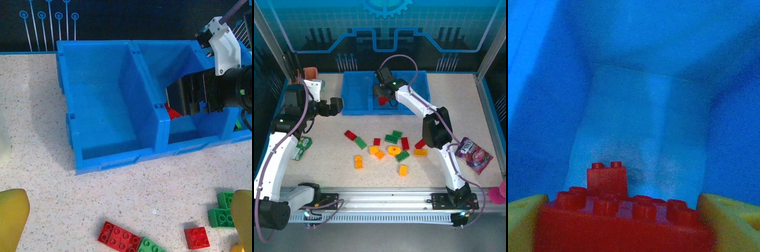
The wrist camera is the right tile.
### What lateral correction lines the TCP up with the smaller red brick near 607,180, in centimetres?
Left 1.1 cm

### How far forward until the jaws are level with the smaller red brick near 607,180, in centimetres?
5.5 cm

